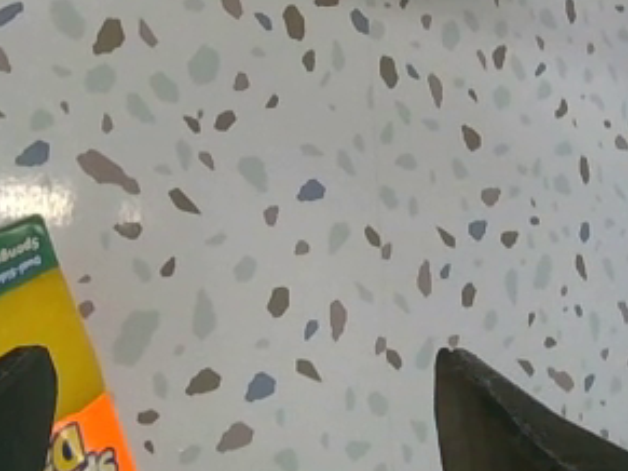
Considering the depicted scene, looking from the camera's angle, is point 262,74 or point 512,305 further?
point 512,305

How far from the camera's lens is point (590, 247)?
23.67 inches

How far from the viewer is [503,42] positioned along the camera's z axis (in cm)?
55.9

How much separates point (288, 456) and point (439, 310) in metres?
0.134

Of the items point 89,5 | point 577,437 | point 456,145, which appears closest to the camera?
point 577,437

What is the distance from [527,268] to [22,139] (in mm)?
339

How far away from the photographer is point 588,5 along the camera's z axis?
636 millimetres

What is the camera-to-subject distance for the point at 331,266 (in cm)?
43.3

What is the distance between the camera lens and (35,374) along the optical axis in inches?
5.29

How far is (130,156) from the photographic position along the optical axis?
36.3cm

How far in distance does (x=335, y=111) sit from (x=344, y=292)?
96 millimetres

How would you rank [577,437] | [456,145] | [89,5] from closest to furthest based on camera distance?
[577,437], [89,5], [456,145]

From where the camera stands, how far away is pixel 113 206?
35.5 cm

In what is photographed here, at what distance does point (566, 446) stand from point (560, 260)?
49.5 centimetres

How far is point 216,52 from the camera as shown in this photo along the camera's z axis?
40.0 centimetres

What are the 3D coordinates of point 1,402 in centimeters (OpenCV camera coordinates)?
(-4.4, 2.3, 11.7)

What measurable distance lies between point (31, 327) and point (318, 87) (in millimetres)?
230

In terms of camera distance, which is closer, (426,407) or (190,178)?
(190,178)

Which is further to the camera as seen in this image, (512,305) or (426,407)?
(512,305)

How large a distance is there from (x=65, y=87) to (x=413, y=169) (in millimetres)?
213

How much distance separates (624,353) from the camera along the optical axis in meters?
0.614

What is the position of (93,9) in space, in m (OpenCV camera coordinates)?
(-0.095, -0.097, 0.358)

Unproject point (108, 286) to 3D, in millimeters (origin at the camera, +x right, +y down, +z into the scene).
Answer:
(-86, 21, 349)
